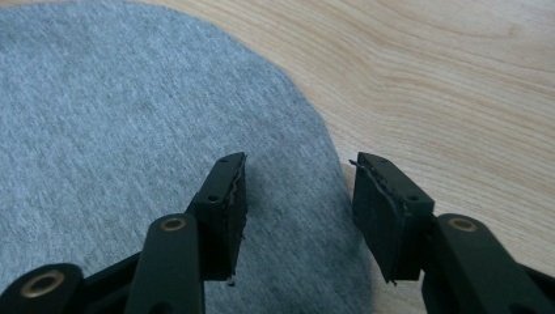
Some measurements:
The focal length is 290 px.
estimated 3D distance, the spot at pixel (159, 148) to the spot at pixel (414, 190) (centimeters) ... 9
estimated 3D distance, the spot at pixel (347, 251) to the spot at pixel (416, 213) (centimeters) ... 3
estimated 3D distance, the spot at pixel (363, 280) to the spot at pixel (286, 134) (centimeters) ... 5
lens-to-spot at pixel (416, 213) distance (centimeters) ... 6
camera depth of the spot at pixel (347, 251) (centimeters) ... 9
